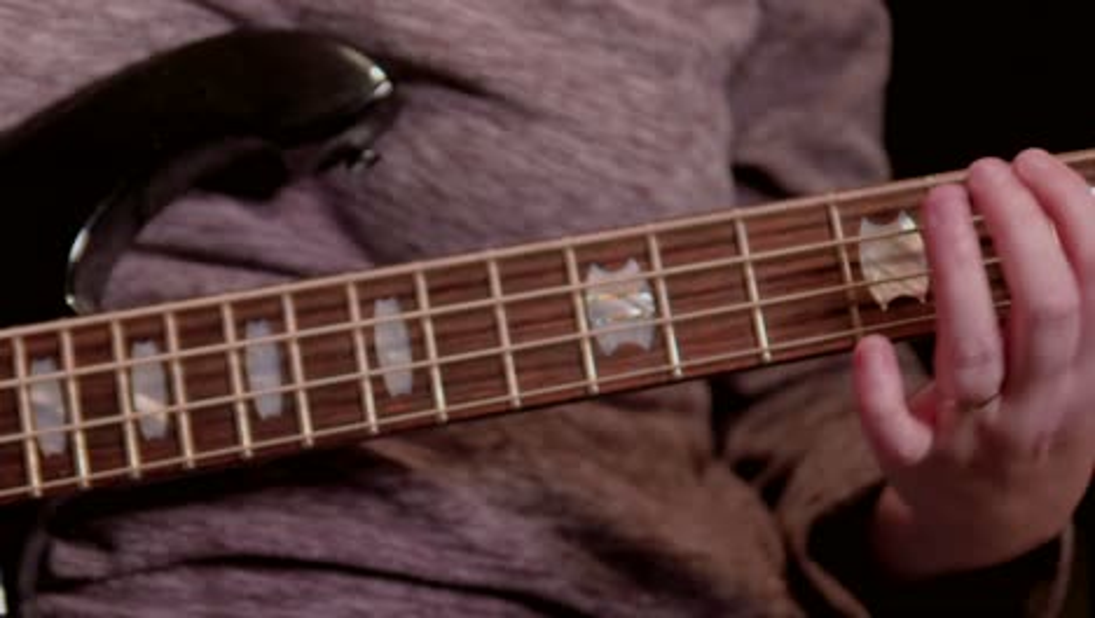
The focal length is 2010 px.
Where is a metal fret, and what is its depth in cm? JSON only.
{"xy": [26, 420], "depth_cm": 74.5}
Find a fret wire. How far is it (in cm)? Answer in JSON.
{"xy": [76, 410], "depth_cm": 74.4}
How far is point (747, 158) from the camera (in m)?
0.912
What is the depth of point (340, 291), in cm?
73.6
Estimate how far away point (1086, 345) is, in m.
0.711
